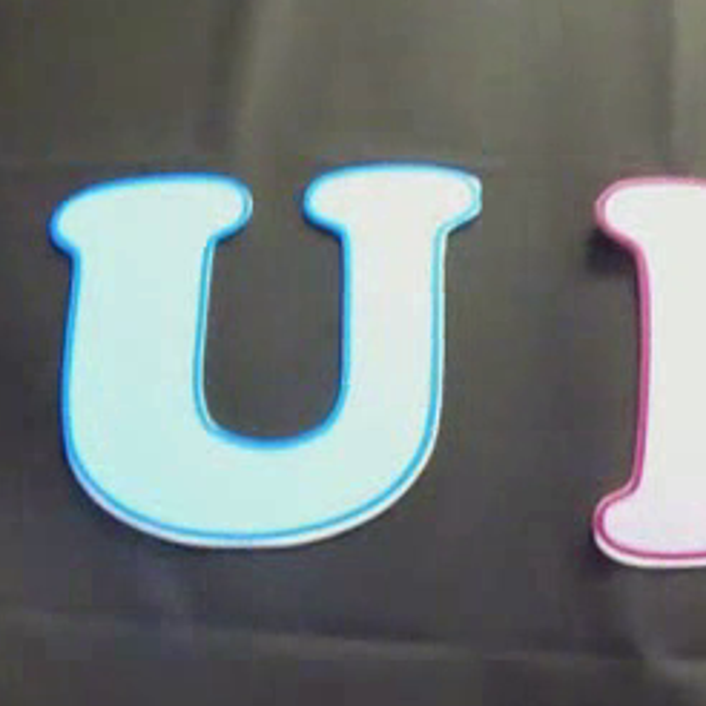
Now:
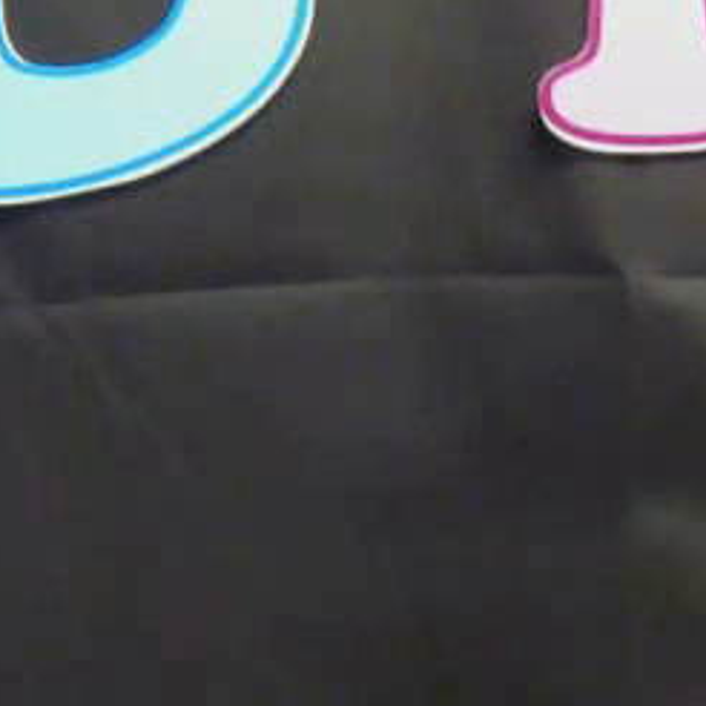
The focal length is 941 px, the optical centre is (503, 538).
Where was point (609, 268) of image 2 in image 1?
[633, 651]
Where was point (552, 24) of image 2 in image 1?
[609, 454]
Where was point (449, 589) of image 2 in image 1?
out of view
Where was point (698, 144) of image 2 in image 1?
[705, 560]
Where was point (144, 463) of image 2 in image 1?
out of view
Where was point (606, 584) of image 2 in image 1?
out of view
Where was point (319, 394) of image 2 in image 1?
out of view
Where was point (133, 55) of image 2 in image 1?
[301, 440]
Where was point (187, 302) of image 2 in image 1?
[317, 642]
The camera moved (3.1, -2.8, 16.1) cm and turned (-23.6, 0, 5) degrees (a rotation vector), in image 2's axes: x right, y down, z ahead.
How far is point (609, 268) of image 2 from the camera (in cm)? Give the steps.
Match in image 1: (633, 651)
Lens distortion: too large to triangulate
Depth by eye: about 45.4 cm
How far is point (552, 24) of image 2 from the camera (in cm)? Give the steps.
Match in image 1: (609, 454)
Lens distortion: too large to triangulate
Depth by eye: about 39.7 cm
